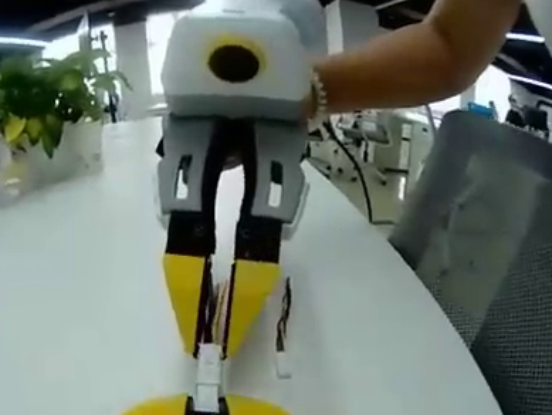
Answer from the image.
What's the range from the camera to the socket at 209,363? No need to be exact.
Approx. 5 in

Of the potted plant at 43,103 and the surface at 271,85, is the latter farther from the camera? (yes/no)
No

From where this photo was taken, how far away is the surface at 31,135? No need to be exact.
Approx. 17 in

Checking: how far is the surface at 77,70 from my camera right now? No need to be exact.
Approx. 19 in

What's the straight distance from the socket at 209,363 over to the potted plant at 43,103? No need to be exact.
Approx. 25 in

